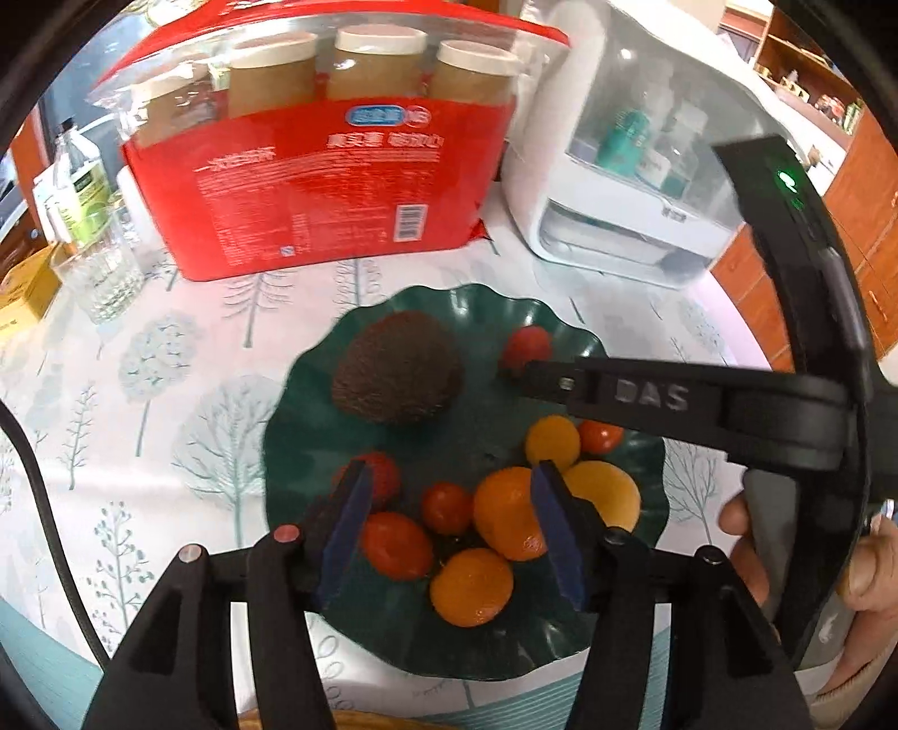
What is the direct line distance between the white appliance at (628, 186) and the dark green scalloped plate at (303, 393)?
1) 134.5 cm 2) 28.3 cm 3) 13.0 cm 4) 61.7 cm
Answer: 2) 28.3 cm
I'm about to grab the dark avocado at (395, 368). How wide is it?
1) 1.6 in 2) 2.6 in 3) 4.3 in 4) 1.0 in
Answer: 2) 2.6 in
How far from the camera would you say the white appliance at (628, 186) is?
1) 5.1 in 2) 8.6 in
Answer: 2) 8.6 in
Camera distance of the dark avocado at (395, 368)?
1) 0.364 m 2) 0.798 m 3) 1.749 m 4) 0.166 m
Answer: 4) 0.166 m
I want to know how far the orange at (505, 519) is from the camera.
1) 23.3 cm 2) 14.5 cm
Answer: 2) 14.5 cm
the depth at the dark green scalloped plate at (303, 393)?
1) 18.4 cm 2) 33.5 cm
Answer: 1) 18.4 cm
